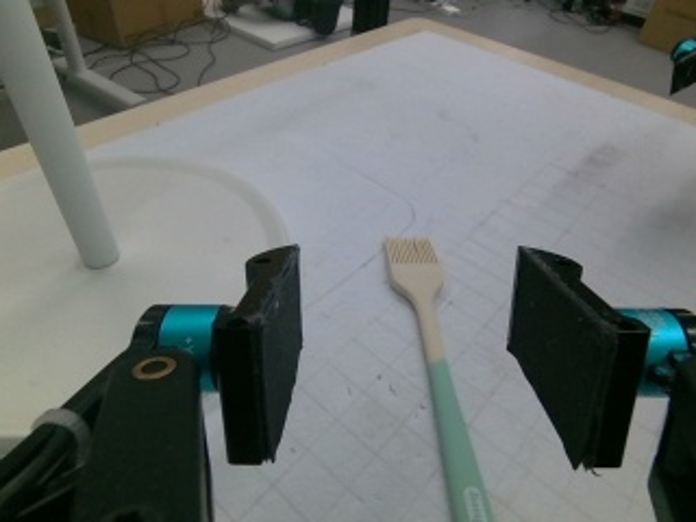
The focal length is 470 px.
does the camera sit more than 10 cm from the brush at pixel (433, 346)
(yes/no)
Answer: yes
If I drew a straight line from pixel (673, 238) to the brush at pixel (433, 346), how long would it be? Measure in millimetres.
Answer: around 219 mm
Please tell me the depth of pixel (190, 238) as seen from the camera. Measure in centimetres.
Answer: around 28.1 cm
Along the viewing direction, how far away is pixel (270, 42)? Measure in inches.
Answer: around 83.7 in
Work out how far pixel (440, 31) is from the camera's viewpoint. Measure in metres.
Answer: around 0.678 m
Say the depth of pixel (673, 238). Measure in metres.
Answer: around 0.332 m
